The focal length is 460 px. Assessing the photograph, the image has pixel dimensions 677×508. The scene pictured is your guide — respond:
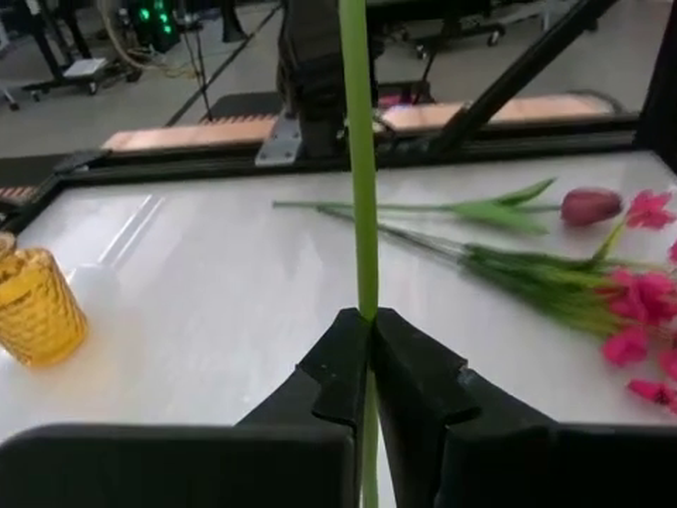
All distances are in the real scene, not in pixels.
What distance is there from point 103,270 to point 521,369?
41.1cm

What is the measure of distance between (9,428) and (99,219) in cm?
28.9

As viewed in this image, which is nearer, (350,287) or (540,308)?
(540,308)

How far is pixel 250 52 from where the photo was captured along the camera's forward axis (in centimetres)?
386.9

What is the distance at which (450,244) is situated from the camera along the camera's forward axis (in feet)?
1.412

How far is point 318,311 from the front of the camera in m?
0.389

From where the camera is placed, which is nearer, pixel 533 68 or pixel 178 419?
pixel 178 419

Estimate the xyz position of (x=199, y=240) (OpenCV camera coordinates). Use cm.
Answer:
(-15.2, -1.5, 49.4)

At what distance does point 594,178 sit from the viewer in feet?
1.601

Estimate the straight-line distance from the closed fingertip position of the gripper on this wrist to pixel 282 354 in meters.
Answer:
0.258

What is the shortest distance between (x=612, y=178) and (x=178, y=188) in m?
0.509

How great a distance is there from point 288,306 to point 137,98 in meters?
3.688

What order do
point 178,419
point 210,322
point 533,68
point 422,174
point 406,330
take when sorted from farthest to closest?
point 422,174 → point 533,68 → point 210,322 → point 178,419 → point 406,330

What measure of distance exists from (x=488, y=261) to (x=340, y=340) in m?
0.331

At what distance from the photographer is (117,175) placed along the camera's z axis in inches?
24.46

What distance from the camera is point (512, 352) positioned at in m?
0.329

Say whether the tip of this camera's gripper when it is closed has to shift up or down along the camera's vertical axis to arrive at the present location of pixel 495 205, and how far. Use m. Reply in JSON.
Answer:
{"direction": "up", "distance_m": 0.069}

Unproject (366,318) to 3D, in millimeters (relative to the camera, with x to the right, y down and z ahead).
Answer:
(6, 14, 101)

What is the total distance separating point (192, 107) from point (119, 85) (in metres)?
1.151

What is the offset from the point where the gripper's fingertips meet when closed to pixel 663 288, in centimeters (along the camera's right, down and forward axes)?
(19.8, 0.2, 18.2)

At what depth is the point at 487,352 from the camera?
33.2 centimetres

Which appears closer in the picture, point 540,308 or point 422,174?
point 540,308

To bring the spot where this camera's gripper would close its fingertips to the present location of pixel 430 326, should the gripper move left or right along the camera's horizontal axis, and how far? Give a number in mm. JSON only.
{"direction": "right", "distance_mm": 65}

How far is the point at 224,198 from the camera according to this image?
558 millimetres

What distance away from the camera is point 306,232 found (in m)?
0.481

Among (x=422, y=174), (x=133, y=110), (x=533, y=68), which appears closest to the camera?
(x=533, y=68)

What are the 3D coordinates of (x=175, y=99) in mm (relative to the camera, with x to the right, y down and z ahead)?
(-1214, -1149, 3364)
